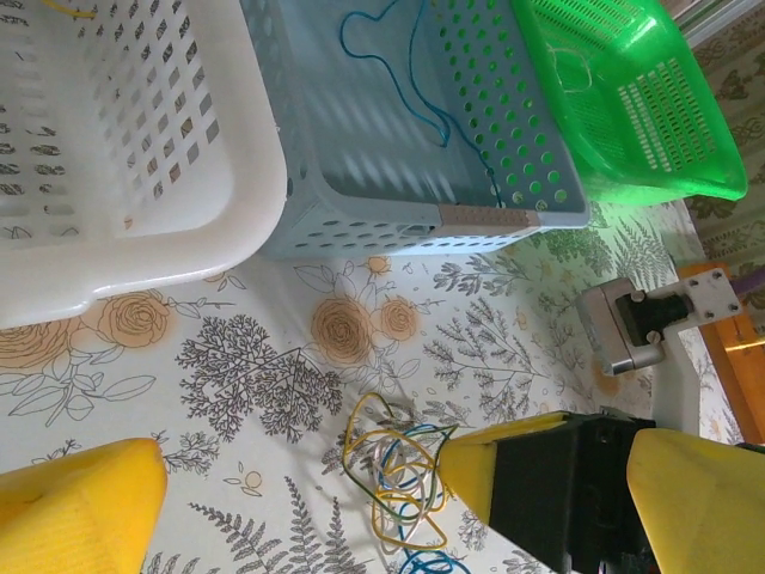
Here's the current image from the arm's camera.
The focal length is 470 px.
<question>Should a person facing the camera turn right to look at the white basket at (145, 173)?</question>
<answer>Yes</answer>
<question>Of the two upright gridlines in a rule-of-thirds overlay, which one, left or right, is more distant from the white basket at (145, 173)?</question>
<answer>Right</answer>
